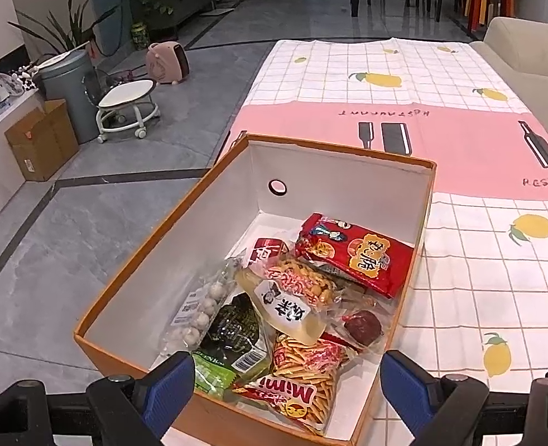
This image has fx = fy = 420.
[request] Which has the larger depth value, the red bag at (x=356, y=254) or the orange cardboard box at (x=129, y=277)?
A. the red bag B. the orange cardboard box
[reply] A.
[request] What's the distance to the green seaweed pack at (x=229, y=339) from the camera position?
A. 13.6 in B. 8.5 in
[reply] A.
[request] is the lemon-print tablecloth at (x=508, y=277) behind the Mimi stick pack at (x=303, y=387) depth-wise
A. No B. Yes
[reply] B.
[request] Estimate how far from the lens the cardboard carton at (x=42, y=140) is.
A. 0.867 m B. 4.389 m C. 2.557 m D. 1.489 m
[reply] D.
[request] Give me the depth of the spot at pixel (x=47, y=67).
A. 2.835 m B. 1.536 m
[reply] B.
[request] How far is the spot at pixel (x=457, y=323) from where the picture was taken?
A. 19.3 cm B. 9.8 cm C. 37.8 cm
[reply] C.
